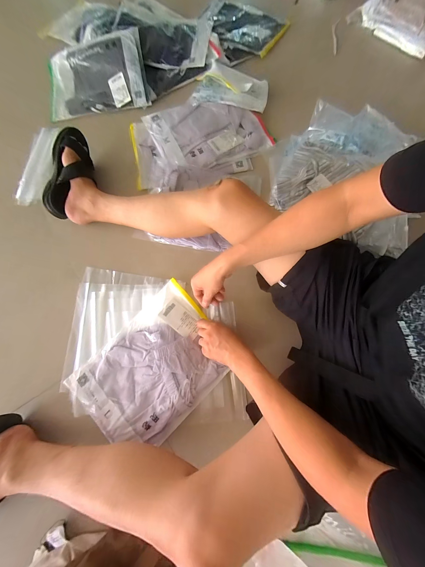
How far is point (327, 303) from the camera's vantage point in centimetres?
44.5

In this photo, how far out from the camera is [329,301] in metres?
0.442

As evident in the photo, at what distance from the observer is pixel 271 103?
3.111 feet

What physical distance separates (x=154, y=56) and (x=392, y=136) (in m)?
0.906

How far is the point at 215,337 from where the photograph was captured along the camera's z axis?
51.1 cm

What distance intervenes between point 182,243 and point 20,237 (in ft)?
1.790

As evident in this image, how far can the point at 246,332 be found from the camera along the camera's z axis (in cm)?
57.8

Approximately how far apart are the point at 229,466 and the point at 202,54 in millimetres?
1301

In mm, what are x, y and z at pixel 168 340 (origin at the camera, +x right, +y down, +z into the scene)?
(-119, 153, 554)

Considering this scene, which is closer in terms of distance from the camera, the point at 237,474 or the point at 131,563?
the point at 237,474

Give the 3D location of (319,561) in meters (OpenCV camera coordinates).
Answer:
(0.225, 0.586, 0.434)

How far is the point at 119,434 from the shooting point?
1.690 ft

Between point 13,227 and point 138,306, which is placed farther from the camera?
point 13,227

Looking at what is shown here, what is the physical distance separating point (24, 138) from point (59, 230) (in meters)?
1.010

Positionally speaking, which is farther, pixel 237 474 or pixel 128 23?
pixel 128 23

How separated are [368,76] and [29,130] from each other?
73.28 inches

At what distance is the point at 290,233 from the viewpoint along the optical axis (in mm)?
396

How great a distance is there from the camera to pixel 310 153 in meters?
0.634

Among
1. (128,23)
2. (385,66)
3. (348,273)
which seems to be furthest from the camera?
(385,66)

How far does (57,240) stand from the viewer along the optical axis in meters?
0.677

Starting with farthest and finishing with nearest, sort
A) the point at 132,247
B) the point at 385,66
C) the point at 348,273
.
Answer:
the point at 385,66 > the point at 132,247 > the point at 348,273

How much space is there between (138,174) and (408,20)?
1.255m

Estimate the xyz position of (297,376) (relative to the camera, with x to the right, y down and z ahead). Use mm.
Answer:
(184, 203, 447)
